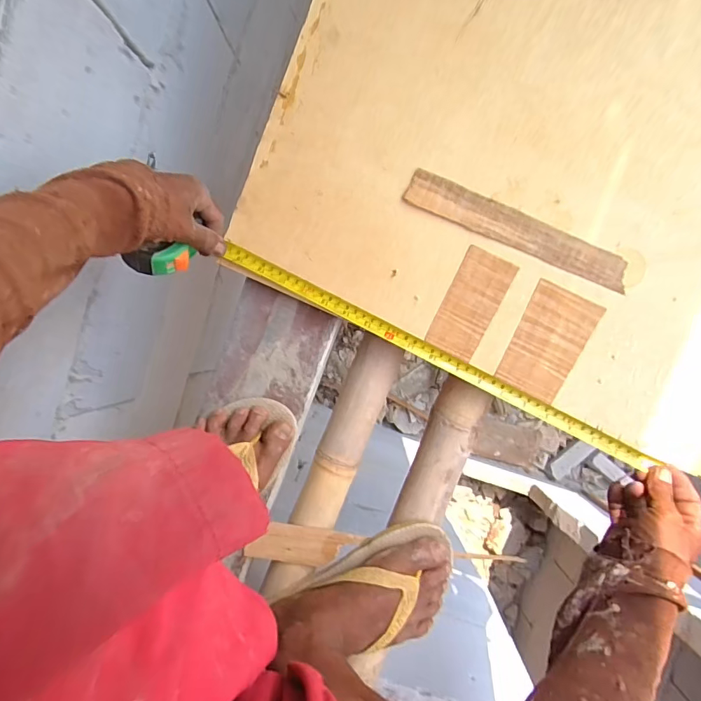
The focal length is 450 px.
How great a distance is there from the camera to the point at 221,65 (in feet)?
2.37

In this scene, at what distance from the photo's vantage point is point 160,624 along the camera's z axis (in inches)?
6.70

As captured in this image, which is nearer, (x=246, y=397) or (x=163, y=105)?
(x=246, y=397)

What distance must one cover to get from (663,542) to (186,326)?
747mm

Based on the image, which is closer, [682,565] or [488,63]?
[682,565]

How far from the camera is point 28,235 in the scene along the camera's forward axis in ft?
1.00

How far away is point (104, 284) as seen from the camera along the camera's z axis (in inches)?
23.53

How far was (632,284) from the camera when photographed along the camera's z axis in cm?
43.7

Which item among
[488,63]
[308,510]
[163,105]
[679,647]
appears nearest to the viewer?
[488,63]

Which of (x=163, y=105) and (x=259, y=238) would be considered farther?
(x=163, y=105)

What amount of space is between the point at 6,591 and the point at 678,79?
565mm

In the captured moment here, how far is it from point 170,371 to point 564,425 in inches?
25.58

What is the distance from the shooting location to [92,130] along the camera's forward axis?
493mm

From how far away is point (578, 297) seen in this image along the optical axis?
447 millimetres

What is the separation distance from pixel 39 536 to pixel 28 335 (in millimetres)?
519

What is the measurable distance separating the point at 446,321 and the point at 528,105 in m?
0.21

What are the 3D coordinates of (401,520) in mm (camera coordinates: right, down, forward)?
(58, 191, 510)

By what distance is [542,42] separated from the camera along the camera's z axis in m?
0.41

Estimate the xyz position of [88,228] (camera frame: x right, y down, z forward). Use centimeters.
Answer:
(-20.0, -9.3, 34.6)

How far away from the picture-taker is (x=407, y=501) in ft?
1.68

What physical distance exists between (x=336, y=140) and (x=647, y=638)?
51.4 cm

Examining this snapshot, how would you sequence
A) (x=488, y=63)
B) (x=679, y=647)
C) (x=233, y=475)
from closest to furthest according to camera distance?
(x=233, y=475) → (x=488, y=63) → (x=679, y=647)

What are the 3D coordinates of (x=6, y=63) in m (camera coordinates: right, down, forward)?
(-0.285, -0.238, 0.376)
